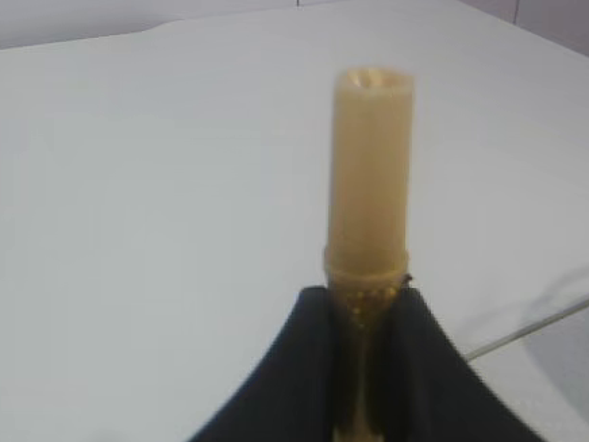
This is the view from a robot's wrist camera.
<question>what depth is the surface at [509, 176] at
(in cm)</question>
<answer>51.6cm</answer>
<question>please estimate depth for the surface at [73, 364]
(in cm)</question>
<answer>36.1cm</answer>
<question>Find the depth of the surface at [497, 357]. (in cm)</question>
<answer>36.2cm</answer>
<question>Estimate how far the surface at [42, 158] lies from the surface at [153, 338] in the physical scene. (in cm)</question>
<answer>22.4cm</answer>
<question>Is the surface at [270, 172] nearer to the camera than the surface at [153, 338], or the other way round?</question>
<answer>the surface at [153, 338]</answer>
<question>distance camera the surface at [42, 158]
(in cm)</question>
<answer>52.9cm</answer>
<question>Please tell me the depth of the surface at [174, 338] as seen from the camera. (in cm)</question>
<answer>37.4cm</answer>
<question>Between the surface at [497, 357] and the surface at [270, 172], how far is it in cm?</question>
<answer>23.0cm</answer>
